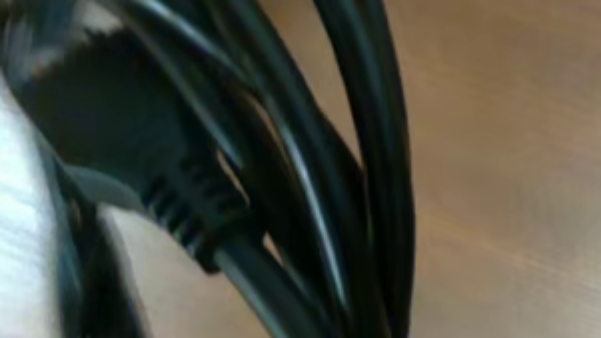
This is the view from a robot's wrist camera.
**Question:** Find how much deeper the surface at (462, 151) is than the surface at (304, 131) in this image. Roughly is fine.
**Answer:** 95 mm

**Question:** What distance is there between the surface at (484, 321) and the surface at (462, 151)? Roughly is fine.
**Answer:** 56 mm

**Question:** From the camera, how far is the surface at (458, 337)? Roughly is fine.
**Answer:** 205 mm

**Question:** Distance from camera to the surface at (584, 49): does it exceed 300 mm? True or false?
**Answer:** False

**Question:** Please report the distance between the lens and the surface at (526, 129). Roughly is fine.
**Answer:** 178 mm

**Question:** Give an estimate of the distance between the surface at (584, 49) and the surface at (526, 129). Roughly is fine.
**Answer:** 27 mm

**Question:** camera to the surface at (236, 67) distance pls
Roughly is fine.
**Answer:** 98 mm

**Question:** What's the depth of the surface at (484, 321) in this frame? Roughly is fine.
**Answer:** 200 mm

